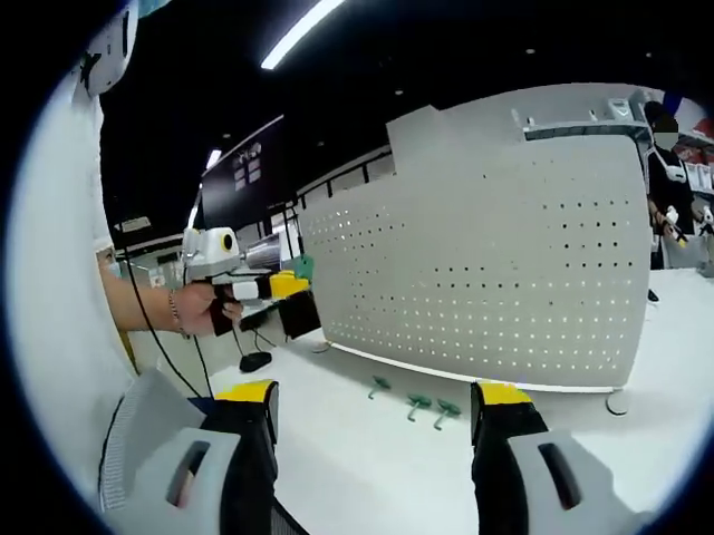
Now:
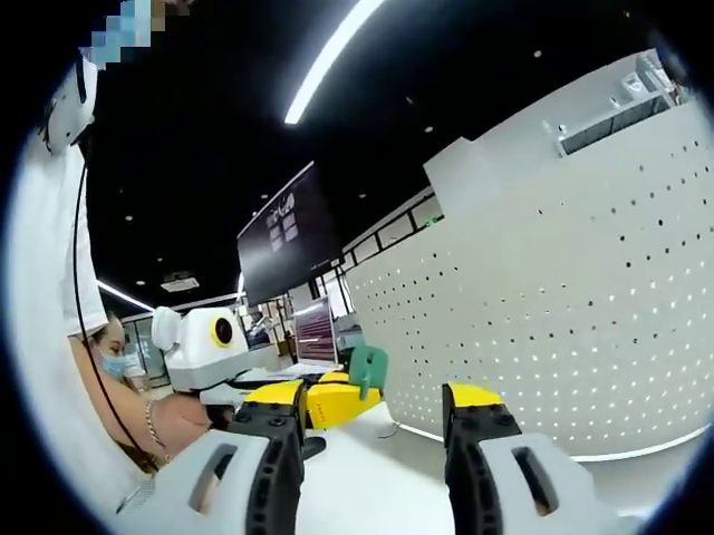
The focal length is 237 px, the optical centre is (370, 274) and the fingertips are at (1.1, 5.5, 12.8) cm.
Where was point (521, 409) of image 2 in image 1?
[443, 342]
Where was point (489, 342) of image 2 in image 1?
[423, 285]
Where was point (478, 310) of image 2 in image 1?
[417, 258]
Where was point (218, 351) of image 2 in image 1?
[224, 254]
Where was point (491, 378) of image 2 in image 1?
[421, 313]
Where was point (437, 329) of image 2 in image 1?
[377, 269]
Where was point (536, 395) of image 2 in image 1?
[456, 331]
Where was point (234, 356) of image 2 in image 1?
[232, 257]
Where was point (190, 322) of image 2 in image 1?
[209, 236]
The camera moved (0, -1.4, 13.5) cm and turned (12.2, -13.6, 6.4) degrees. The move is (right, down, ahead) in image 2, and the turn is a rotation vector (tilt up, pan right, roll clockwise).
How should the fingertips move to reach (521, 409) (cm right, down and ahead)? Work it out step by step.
Match in image 1: (443, 342)
Lens distortion: too large to triangulate
Depth by eye ≈ 22.4 cm
Right of the camera ≈ 19.8 cm
Down from the camera ≈ 17.8 cm
Offset = (right, down, depth) − fingertips = (19.8, 17.8, 22.4) − (1.1, 5.5, 12.8) = (18.7, 12.3, 9.6) cm
Would the fingertips close on that exact spot? no
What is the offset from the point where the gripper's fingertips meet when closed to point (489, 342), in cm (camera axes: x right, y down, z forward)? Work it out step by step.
Match in image 1: (423, 285)
Lens distortion: too large to triangulate
Depth by eye ≈ 26.1 cm
Right of the camera ≈ 14.9 cm
Down from the camera ≈ 8.6 cm
Offset = (right, down, depth) − fingertips = (14.9, 8.6, 26.1) − (1.1, 5.5, 12.8) = (13.8, 3.1, 13.3) cm
Would the fingertips close on that exact spot? no
